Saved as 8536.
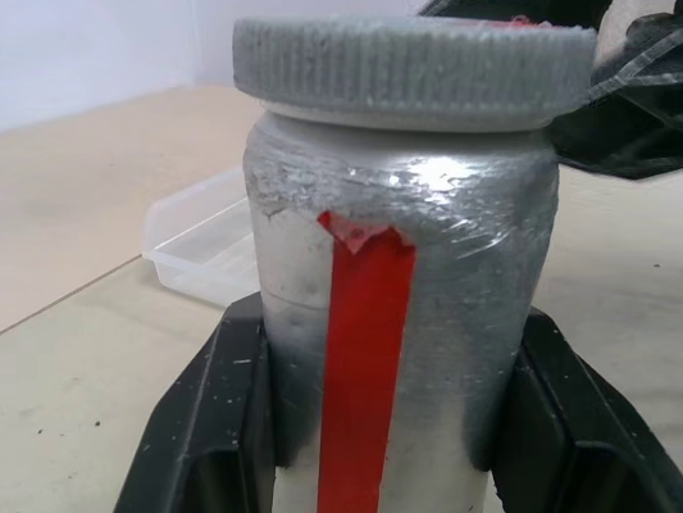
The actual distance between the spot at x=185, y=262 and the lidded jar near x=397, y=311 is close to 9.2 in.
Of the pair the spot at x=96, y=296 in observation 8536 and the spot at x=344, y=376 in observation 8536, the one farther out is the spot at x=96, y=296 in observation 8536.
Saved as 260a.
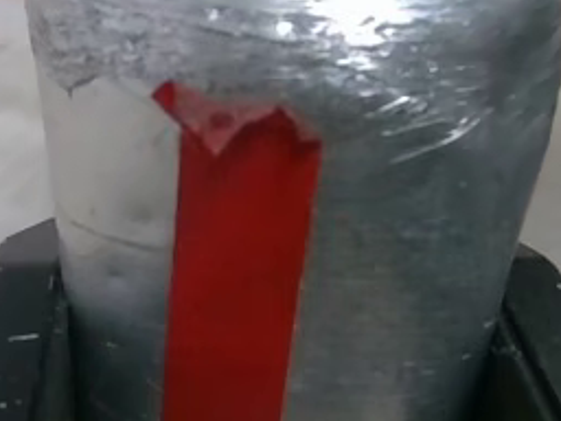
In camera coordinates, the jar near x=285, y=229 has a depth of 2.4 in.
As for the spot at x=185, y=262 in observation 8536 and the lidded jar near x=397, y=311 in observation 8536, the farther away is the spot at x=185, y=262 in observation 8536.
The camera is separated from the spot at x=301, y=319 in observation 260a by 2.5 in.
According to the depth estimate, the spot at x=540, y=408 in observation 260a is 2.7 in from the camera.
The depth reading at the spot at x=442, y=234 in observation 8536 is 2.3 in.
